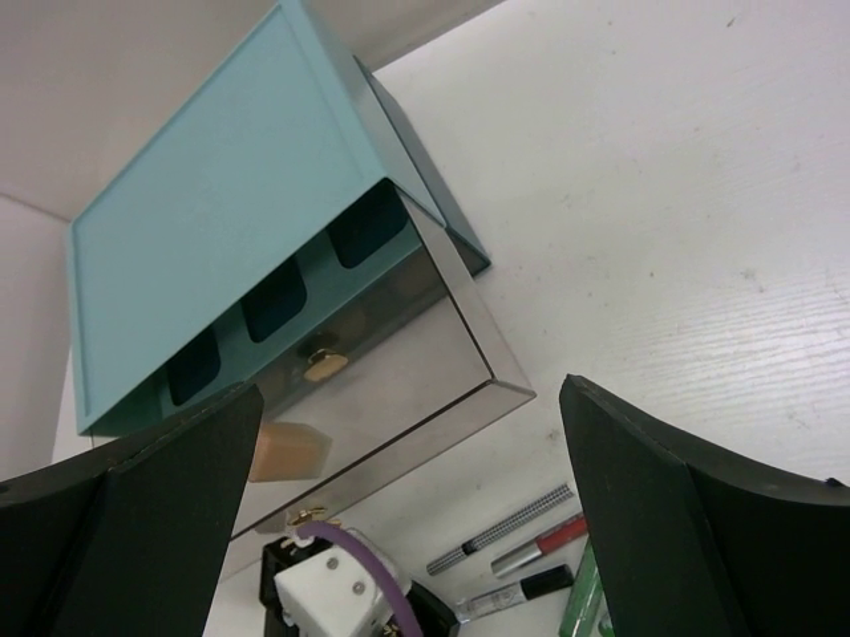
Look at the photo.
the black cap at (555,577) L/R: right
